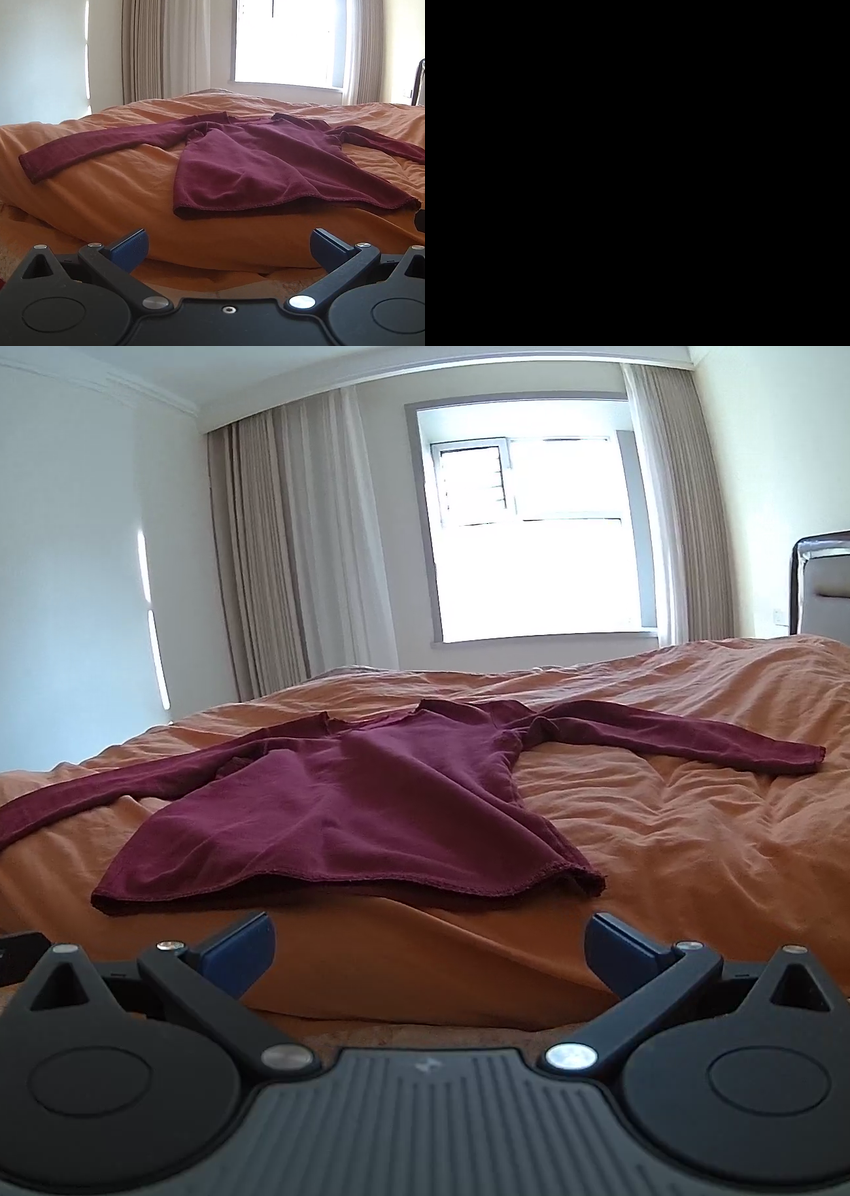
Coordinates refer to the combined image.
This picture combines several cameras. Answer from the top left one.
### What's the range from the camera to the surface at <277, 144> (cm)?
54.4

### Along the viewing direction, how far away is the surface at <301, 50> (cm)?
304.5

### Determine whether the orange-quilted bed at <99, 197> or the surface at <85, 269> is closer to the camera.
surface at <85, 269>

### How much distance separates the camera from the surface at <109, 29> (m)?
2.312

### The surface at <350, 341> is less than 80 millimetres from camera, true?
yes

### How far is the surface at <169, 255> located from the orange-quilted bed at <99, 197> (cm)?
13.3

